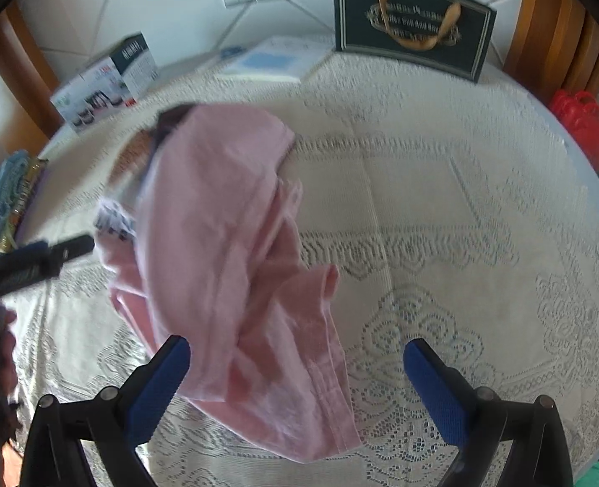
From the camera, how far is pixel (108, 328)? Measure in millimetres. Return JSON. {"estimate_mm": 188}
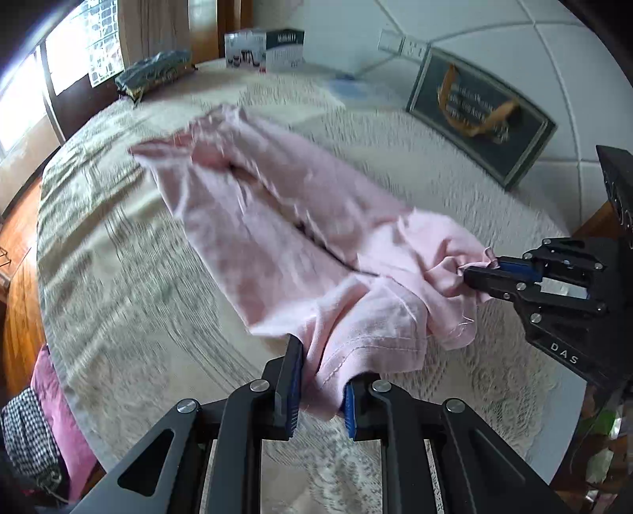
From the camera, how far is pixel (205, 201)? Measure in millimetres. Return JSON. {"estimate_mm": 235}
